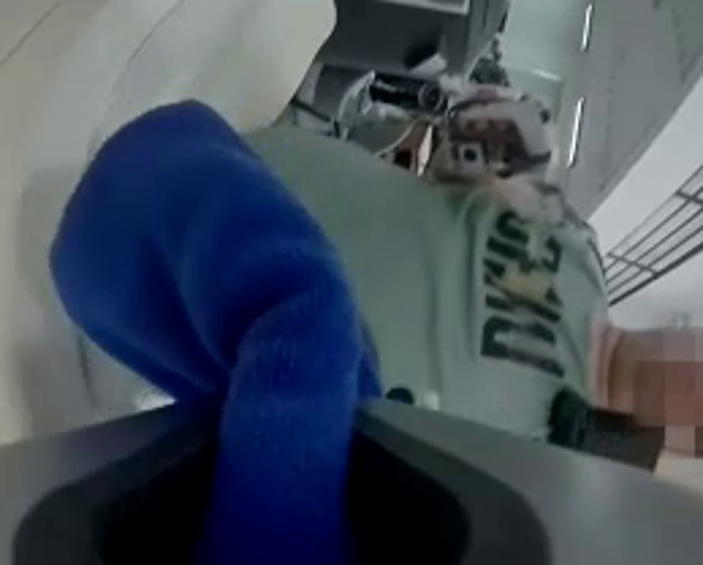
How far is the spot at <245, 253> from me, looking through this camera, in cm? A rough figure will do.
10 cm

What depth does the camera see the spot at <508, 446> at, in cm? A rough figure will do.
8 cm

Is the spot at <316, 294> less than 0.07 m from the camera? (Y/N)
N

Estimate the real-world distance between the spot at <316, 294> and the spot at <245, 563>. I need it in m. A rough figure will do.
0.06 m

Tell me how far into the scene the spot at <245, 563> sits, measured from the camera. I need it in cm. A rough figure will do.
8 cm

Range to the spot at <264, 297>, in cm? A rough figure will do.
9 cm

